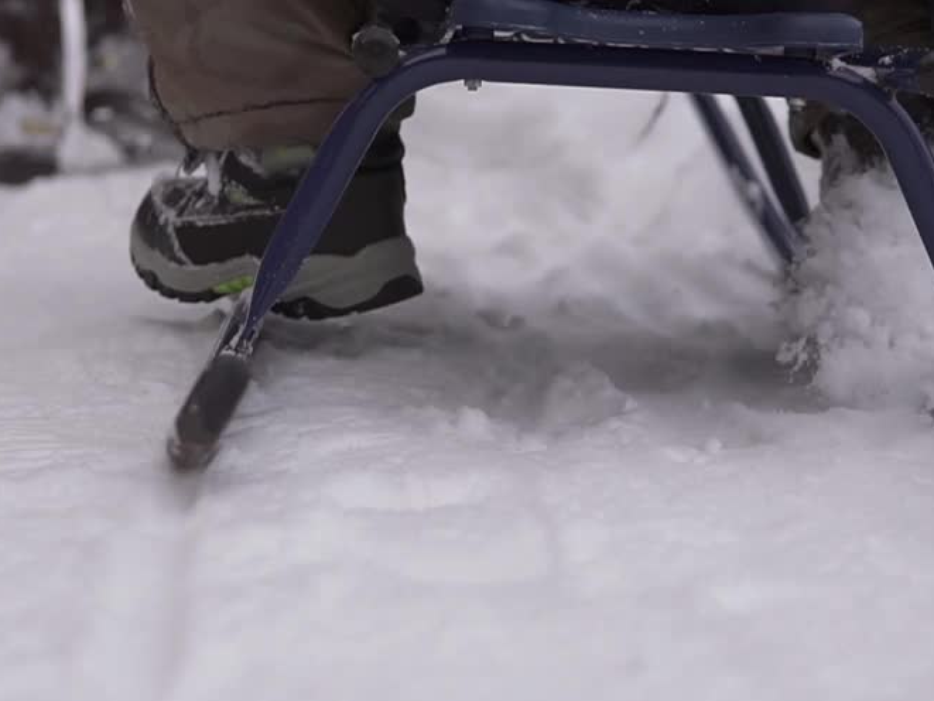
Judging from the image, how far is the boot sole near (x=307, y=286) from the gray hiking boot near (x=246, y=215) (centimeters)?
5.4 centimeters

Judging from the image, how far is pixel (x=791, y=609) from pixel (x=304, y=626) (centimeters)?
18.5 centimeters

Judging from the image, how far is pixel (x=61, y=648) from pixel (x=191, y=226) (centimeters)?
37.2 centimeters

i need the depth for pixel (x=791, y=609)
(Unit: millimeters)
681 millimeters

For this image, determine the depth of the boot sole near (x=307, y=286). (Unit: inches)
37.6 inches

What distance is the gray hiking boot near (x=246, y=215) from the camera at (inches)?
38.2 inches

